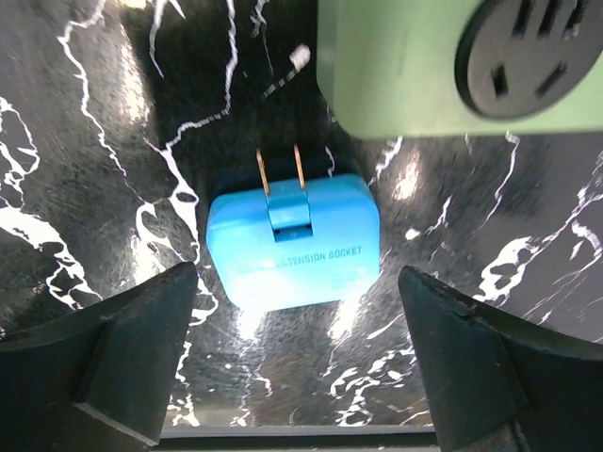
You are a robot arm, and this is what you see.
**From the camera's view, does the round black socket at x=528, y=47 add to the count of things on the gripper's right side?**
Yes.

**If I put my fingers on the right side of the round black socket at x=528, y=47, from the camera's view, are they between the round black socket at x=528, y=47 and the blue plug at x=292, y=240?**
No.

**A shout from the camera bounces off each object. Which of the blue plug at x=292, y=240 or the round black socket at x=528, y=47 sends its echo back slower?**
The blue plug.

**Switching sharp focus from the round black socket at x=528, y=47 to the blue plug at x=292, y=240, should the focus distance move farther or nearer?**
Farther.

